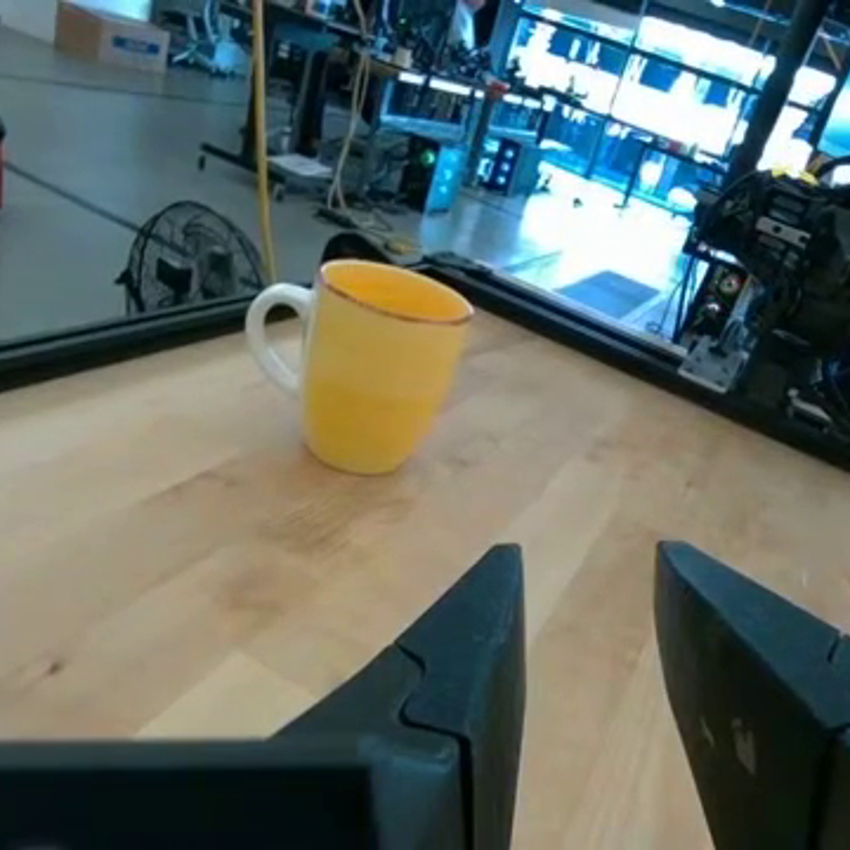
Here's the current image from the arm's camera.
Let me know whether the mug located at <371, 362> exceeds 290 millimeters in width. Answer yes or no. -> no
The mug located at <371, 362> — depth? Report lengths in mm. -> approximately 395 millimeters
